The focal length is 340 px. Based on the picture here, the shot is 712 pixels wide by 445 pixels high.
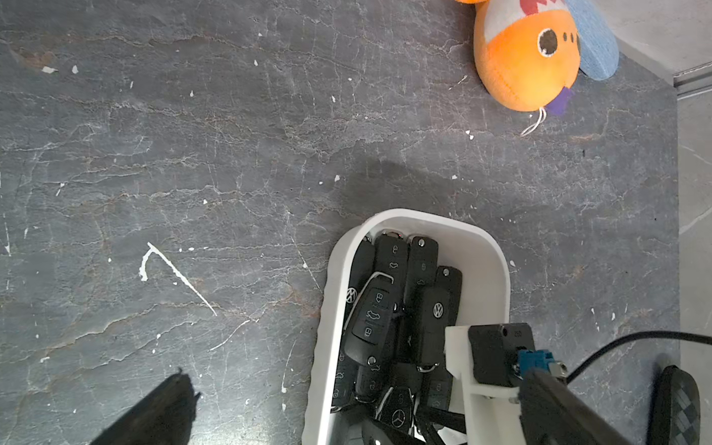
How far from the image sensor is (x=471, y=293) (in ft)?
1.096

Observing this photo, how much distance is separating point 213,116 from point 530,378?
262 mm

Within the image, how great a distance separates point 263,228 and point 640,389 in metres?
0.572

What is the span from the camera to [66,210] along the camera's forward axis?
22.5 cm

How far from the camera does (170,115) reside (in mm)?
253

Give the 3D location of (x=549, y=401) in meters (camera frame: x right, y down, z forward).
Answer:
(0.047, 0.041, 0.085)

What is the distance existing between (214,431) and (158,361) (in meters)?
0.065

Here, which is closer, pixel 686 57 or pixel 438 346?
pixel 438 346

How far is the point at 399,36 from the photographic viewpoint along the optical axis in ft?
1.120

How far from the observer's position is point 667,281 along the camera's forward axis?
21.36 inches

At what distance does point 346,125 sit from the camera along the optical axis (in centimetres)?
31.3

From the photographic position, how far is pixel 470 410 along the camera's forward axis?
0.201 metres

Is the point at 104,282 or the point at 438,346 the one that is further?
the point at 438,346

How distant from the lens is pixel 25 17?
0.218 m

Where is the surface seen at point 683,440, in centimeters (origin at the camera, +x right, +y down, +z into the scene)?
(44.5, 27.6, 47.4)

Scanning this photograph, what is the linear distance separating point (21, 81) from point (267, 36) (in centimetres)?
17.0

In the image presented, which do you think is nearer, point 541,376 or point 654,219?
point 541,376

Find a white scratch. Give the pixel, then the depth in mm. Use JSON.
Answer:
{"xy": [184, 279], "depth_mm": 254}
